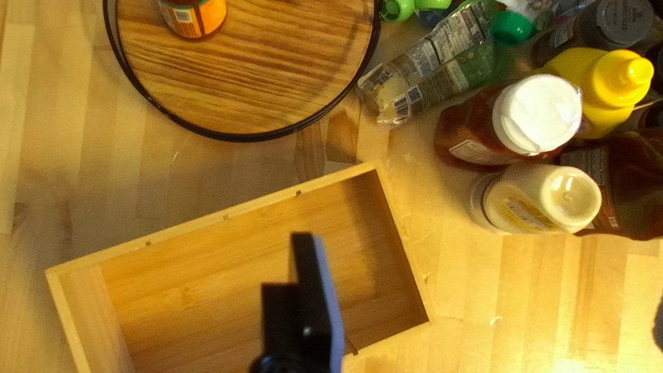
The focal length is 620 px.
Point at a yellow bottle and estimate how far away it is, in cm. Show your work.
Location: (611, 75)
Edge pixels: (583, 47), (626, 119)
Span in the image = √((626 - 583)² + (119 - 47)²) = 84 px
Physical span ≈ 6.1 cm
Distance from the camera = focal length · physical span / span in the image = 620 · 6.1 / 84 = 45.0 cm
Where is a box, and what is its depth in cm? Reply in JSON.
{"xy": [160, 295], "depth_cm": 56.2}
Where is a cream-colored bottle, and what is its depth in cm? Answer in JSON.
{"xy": [536, 199], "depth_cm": 44.0}
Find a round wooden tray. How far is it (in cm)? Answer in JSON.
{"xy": [247, 84], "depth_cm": 55.1}
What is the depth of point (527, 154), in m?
0.44
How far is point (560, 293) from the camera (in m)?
0.57
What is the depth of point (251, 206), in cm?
47.8
